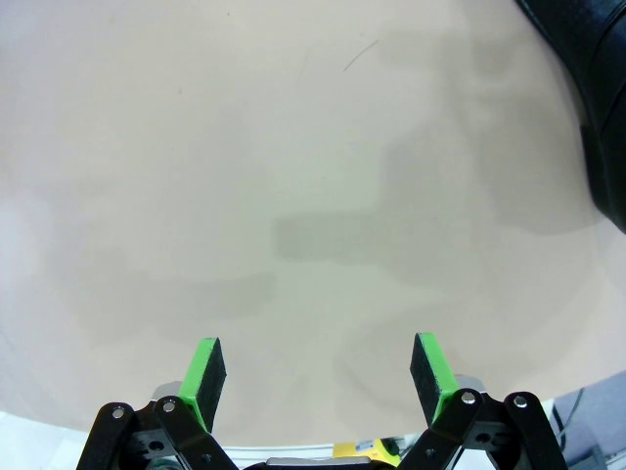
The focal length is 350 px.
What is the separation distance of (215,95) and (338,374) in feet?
0.749

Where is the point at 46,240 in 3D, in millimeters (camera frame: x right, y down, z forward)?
(-252, -1, 269)

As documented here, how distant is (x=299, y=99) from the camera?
0.662ft

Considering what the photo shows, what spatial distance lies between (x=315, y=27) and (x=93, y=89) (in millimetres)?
168

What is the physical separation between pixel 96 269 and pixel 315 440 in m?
0.262

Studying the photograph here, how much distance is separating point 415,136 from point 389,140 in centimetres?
1.6

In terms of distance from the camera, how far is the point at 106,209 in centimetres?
24.7

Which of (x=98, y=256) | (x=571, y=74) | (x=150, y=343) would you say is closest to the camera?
(x=571, y=74)

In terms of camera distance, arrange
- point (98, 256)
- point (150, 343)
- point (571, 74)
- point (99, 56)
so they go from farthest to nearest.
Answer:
point (150, 343)
point (98, 256)
point (99, 56)
point (571, 74)

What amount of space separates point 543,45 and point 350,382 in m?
0.289

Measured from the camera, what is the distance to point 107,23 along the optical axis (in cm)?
19.1

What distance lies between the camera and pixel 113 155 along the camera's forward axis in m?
0.230

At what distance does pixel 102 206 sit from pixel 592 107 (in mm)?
350

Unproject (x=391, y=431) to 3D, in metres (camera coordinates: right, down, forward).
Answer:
(0.074, 0.179, 0.298)

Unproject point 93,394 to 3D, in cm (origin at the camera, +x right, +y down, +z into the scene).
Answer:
(-26.8, 18.6, 34.8)

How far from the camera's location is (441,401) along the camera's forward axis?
94 millimetres

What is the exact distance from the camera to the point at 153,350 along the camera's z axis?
29.7 cm

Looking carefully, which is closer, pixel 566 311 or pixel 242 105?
pixel 242 105

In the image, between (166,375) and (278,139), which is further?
(166,375)

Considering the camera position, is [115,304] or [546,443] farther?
[115,304]

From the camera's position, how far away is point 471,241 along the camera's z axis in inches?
8.69

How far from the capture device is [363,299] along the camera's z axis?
0.811ft

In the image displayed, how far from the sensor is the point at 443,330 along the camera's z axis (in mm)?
249
